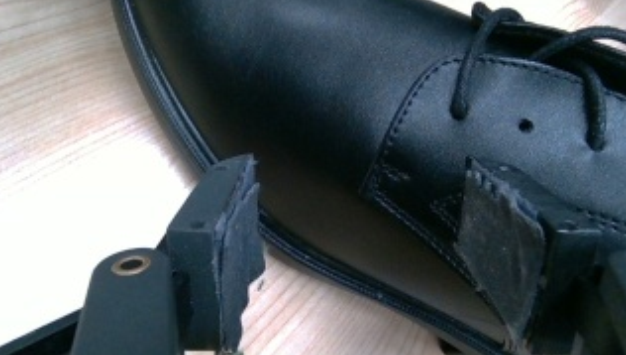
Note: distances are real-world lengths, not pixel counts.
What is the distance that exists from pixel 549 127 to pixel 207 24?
10.7cm

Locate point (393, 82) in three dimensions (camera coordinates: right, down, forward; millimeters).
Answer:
(23, -27, 123)

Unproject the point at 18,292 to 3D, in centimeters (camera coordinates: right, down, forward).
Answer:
(-9.4, 3.7, 13.7)

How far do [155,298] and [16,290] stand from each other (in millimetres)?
104

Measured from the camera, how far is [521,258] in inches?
2.92

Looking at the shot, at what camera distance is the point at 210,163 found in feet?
0.493

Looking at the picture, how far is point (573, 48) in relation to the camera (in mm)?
111

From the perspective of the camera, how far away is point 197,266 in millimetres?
73

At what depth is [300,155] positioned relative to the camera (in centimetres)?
13.5

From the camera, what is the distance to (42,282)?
0.140 meters

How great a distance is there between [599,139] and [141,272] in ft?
0.356

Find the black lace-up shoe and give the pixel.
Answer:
(373,94)

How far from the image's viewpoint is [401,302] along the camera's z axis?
153 mm

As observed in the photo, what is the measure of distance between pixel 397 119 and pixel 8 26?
0.153 meters

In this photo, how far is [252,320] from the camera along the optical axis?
15.6cm

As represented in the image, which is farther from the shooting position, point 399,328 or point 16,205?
point 399,328

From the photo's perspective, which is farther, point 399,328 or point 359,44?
point 399,328
